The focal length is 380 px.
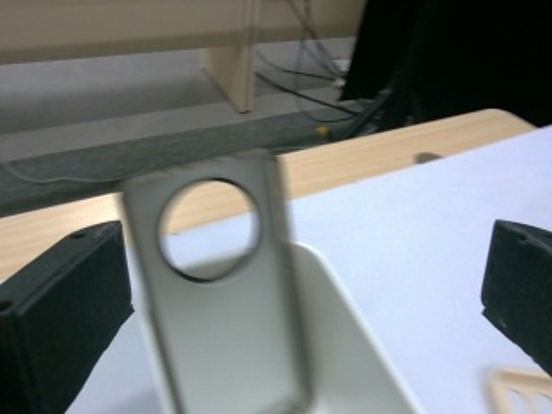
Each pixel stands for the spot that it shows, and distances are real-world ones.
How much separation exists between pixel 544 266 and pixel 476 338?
252 millimetres

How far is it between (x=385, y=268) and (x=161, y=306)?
0.22 m

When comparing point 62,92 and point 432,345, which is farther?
point 62,92

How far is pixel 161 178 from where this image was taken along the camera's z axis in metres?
0.16

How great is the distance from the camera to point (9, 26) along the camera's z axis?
1.22 metres

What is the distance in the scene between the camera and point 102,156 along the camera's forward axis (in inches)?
58.64

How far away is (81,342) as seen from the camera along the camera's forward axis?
0.236ft

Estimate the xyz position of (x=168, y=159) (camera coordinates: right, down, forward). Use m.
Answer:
(-0.435, -0.191, 1.511)

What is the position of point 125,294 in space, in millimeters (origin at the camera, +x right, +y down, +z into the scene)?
(-36, 21, 89)

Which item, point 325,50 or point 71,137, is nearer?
point 71,137

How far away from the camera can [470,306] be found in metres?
0.31

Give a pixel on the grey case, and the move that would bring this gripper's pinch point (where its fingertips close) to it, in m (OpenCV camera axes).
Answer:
(213, 311), offset (-0.040, 0.043, 0.067)

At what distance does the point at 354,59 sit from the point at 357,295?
1.38 m

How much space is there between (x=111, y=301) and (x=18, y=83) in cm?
226.2

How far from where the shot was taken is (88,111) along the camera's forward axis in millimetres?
1733

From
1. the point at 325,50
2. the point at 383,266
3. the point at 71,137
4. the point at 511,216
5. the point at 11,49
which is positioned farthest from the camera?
the point at 325,50

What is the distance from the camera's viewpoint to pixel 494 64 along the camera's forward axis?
118.7 cm

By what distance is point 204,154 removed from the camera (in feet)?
5.12
